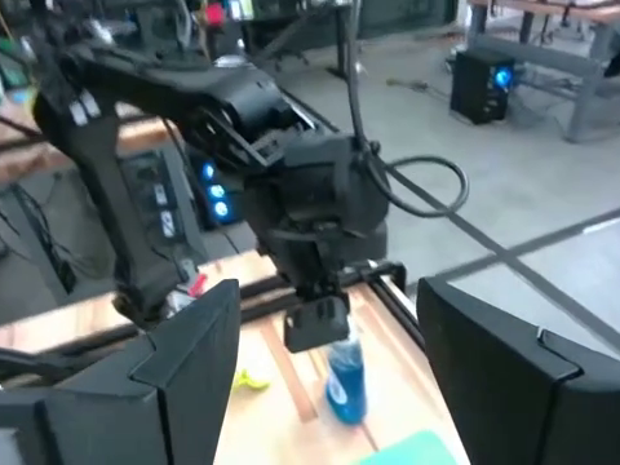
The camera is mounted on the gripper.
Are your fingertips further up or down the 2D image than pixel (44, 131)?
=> Down.
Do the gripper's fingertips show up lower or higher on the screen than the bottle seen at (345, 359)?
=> Higher.
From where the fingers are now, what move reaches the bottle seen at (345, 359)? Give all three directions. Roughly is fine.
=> 4cm right, 26cm down, 31cm forward.
